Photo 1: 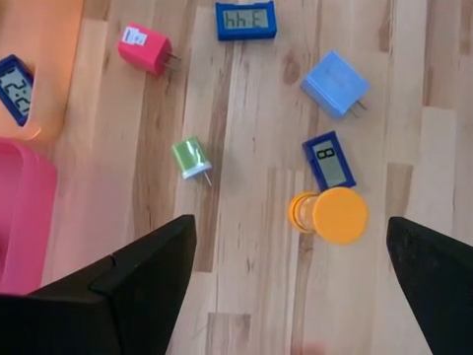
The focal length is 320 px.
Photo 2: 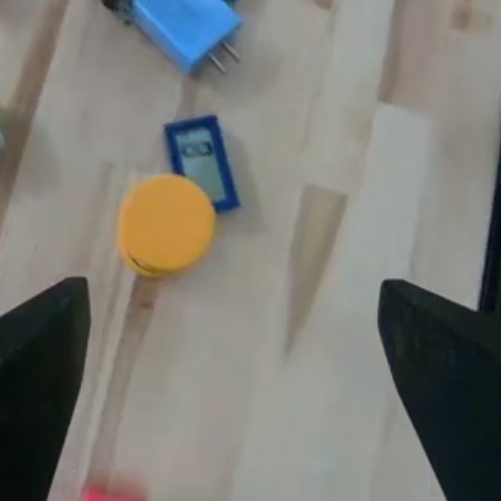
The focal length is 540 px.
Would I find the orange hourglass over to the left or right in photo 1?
right
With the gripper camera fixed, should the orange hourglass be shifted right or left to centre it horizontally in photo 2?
right
